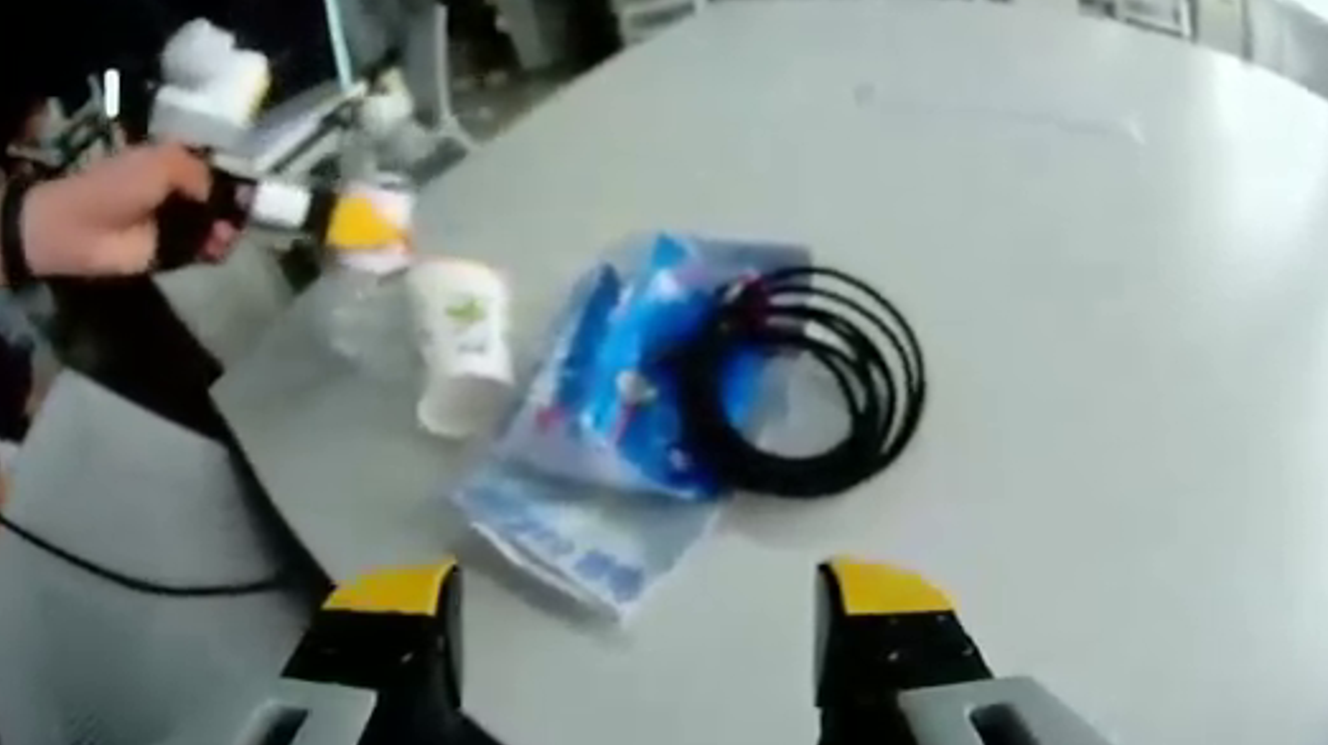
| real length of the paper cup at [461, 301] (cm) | 9.8 |
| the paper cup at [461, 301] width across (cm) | 4.5 |
